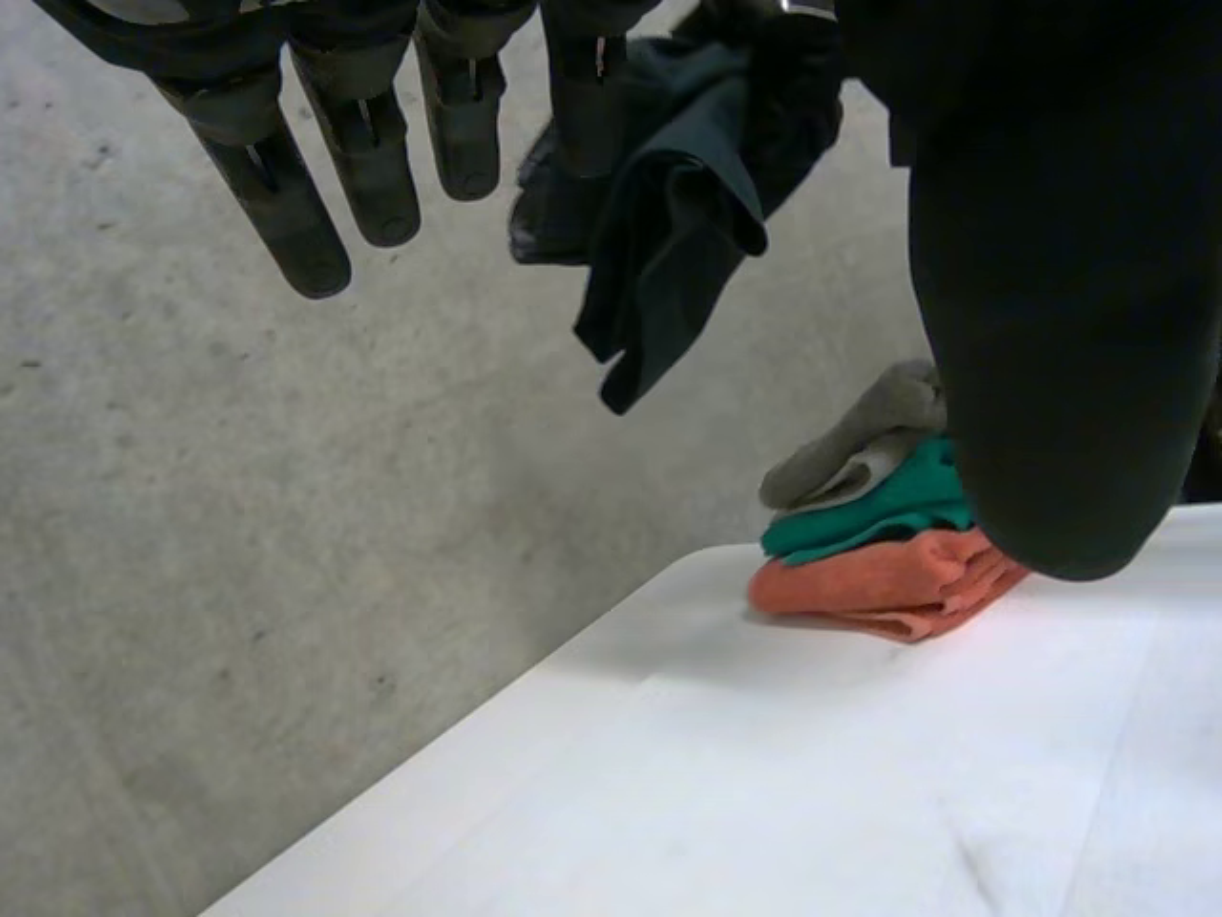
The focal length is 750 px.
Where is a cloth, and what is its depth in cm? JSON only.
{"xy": [898, 591], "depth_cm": 54.3}
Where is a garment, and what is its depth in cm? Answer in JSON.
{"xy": [919, 497], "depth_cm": 54.3}
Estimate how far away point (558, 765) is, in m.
0.571
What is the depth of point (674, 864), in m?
0.416
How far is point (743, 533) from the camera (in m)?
1.067
